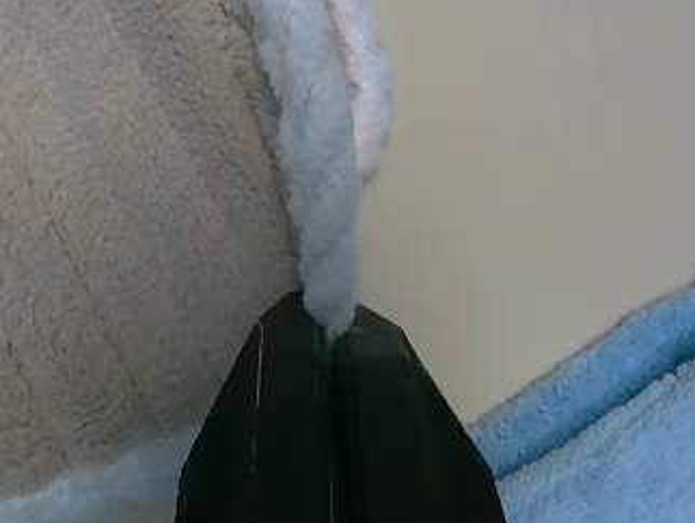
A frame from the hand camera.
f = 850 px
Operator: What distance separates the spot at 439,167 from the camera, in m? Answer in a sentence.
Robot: The range from the camera to the spot at 439,167 is 0.179 metres.
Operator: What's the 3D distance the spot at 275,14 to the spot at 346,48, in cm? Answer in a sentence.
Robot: Between the spot at 275,14 and the spot at 346,48, the distance is 1.5 centimetres.
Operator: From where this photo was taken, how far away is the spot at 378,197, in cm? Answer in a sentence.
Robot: The spot at 378,197 sits 17.2 centimetres from the camera.
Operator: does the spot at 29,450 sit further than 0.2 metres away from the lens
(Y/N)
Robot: N
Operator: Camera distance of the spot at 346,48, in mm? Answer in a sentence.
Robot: Relative to the camera, the spot at 346,48 sits at a depth of 142 millimetres.
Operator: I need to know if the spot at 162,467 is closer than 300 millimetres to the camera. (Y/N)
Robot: Y
